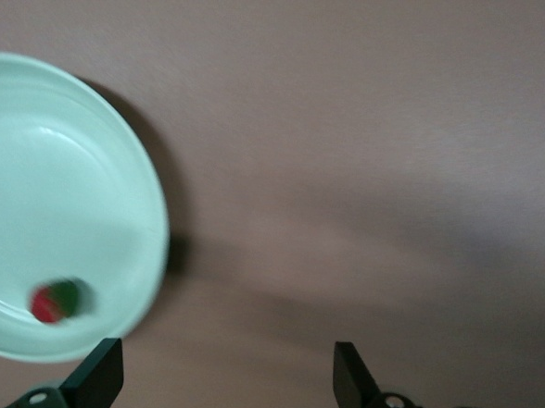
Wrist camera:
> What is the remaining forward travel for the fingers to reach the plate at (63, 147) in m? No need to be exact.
0.08
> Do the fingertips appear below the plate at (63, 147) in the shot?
yes
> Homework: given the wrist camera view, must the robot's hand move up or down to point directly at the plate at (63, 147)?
up
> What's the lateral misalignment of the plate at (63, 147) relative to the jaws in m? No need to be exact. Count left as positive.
0.11
